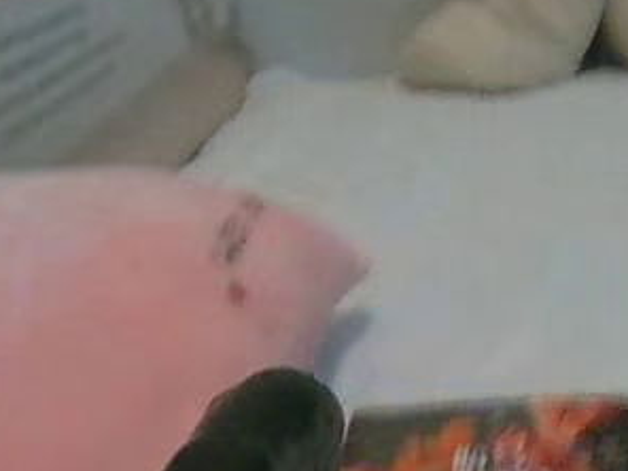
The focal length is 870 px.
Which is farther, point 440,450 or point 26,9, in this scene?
point 26,9

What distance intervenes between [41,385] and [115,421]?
0.025m

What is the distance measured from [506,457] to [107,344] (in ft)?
0.564

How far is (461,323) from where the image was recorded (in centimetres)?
50.5

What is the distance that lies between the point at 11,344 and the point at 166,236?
3.91 inches

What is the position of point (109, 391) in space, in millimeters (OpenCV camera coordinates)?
(-63, 49, 278)

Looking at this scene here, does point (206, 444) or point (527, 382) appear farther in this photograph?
point (527, 382)

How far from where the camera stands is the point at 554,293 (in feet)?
1.741

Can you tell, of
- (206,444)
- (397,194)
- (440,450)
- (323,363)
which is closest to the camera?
(206,444)

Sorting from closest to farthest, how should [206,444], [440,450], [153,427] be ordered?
[206,444]
[153,427]
[440,450]

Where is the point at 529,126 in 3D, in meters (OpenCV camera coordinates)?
(0.222, -0.113, 0.889)

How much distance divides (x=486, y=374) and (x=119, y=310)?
20.4cm

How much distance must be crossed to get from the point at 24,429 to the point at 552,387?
0.859 ft

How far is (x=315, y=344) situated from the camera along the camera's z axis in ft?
1.307

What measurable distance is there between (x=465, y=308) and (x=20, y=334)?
297 mm

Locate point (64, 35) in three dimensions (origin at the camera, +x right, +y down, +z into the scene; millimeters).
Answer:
(-207, -167, 803)

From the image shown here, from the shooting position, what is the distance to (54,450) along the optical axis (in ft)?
0.825

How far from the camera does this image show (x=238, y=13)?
4.310 feet

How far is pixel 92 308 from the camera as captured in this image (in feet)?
1.028

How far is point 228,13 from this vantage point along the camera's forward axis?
127.0cm

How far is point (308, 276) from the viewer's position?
1.377ft

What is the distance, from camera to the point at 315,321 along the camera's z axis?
1.324ft

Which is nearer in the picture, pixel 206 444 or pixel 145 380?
pixel 206 444
